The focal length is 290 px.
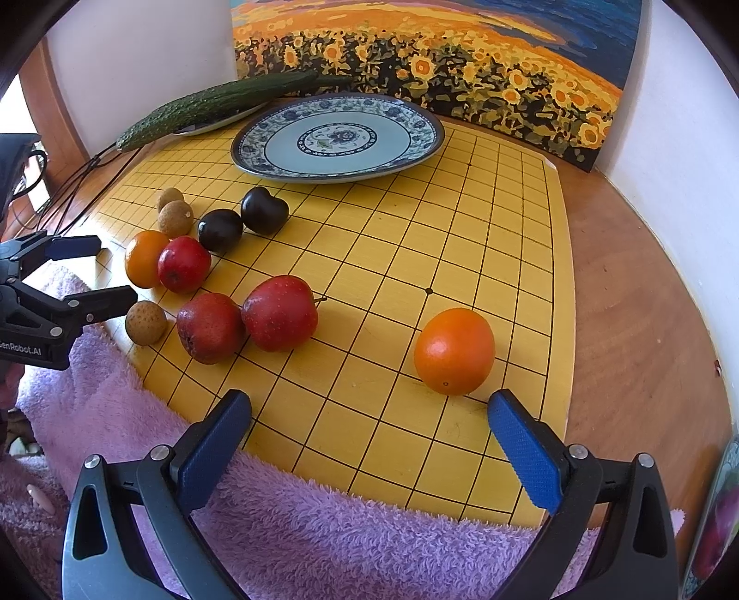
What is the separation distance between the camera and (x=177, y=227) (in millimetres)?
146

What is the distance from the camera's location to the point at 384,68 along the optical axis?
0.773ft

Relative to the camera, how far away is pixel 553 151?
0.772ft

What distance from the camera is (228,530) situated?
0.224ft

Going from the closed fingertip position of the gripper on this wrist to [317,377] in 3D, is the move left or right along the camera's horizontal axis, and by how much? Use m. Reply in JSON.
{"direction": "left", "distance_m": 0.024}

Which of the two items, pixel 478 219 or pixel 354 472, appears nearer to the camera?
pixel 354 472

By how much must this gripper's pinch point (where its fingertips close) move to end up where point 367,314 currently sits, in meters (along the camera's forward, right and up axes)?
(0.005, -0.003, 0.034)

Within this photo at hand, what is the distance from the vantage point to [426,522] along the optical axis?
7.6 centimetres

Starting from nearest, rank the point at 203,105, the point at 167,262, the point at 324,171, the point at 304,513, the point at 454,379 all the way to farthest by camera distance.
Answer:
the point at 304,513, the point at 454,379, the point at 167,262, the point at 324,171, the point at 203,105

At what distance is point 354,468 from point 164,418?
85 millimetres

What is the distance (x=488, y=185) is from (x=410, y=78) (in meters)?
0.178

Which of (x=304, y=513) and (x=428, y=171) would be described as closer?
(x=304, y=513)

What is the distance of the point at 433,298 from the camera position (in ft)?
0.454

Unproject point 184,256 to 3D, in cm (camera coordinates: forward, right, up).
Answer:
(11.9, -9.5, 2.7)

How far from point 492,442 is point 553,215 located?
0.172 metres

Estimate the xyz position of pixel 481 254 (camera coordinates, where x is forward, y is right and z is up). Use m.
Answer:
(0.153, 0.064, 0.032)

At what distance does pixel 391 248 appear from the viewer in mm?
154

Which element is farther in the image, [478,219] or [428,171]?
[428,171]

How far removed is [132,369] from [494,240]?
0.217 meters

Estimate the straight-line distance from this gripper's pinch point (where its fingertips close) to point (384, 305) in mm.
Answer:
40

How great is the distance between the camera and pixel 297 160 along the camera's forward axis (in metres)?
0.190

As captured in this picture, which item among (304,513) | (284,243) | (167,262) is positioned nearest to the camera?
(304,513)

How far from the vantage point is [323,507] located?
7.7cm

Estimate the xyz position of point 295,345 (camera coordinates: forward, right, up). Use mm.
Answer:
(114, -31, -15)

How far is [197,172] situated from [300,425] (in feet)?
0.776

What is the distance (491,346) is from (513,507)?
73 mm

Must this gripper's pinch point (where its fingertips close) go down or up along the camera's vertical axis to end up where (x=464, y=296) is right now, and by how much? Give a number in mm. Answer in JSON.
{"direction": "up", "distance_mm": 43}
